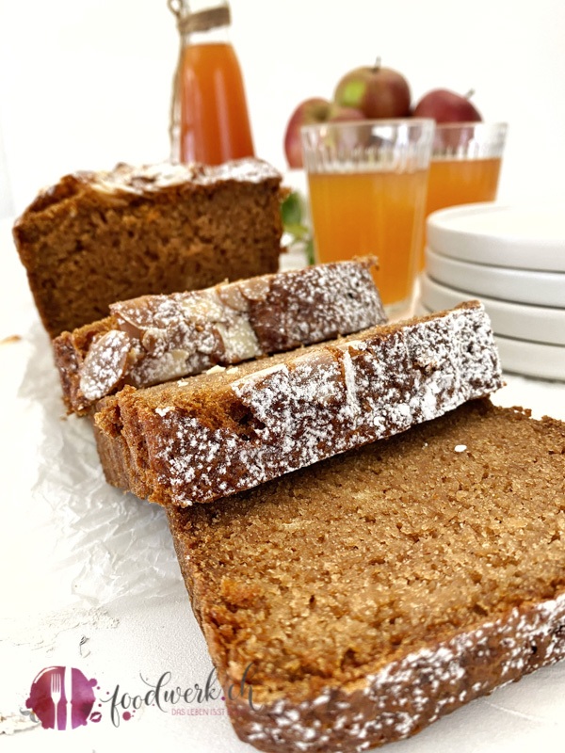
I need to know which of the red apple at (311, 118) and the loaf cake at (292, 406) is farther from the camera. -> Probably the red apple.
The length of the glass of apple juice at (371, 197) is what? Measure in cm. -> Approximately 9.0 centimeters.
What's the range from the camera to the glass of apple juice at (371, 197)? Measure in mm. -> It's 478 millimeters away.
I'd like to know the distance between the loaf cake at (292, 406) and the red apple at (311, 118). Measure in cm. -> approx 30.7 centimeters
